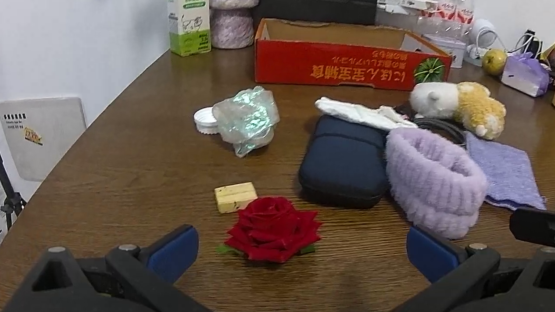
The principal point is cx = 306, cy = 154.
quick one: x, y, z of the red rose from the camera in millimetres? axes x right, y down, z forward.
(-18, 50, 195)

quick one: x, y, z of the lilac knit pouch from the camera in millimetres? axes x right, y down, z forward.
(218, 26, 306)

